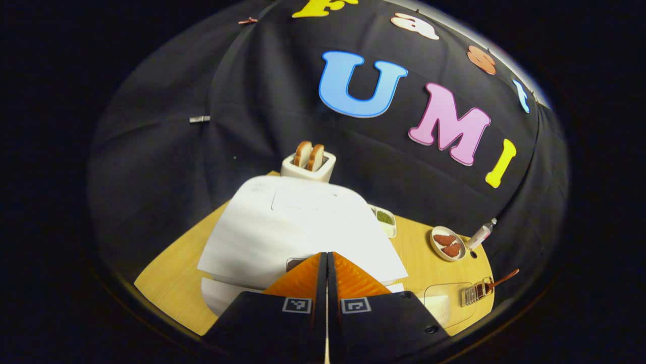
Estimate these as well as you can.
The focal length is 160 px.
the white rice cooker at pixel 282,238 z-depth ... 18.2 centimetres.
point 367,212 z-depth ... 26.8 centimetres.
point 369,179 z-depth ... 64.1 centimetres.
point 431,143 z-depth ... 51.5 centimetres.
